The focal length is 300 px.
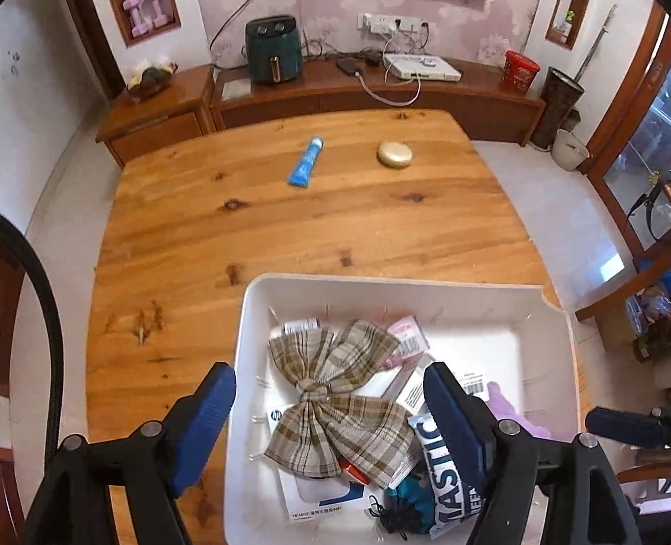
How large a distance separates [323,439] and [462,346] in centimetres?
18.5

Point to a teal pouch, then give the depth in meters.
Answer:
(412, 494), 0.207 meters

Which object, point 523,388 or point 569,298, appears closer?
point 523,388

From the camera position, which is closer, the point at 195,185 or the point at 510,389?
the point at 510,389

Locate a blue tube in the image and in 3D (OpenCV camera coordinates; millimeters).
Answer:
(306, 161), at (-40, -157, 403)

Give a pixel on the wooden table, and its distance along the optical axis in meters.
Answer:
(208, 263), 0.340 meters

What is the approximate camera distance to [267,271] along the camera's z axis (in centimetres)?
33.9

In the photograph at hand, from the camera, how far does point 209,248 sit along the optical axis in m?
0.349

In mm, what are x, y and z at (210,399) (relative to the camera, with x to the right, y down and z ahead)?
(-42, 42, 88)

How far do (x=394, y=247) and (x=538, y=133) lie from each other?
72.62 inches

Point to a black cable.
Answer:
(45,303)

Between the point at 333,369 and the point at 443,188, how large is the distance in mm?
313

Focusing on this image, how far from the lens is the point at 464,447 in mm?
75

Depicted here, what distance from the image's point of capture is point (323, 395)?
22.6 centimetres

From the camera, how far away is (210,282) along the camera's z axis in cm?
32.8

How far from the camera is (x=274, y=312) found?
0.909ft

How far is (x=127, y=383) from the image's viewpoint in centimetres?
26.4

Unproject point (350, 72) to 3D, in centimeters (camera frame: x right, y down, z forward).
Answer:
(7.2, -86.8, 110.0)

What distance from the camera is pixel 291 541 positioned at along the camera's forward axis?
189mm

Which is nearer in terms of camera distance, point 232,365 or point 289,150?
point 232,365

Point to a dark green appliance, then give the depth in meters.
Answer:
[274,55], 0.917 meters

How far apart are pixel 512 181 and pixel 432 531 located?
5.320 ft

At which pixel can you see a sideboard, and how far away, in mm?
[368,102], 1134 mm
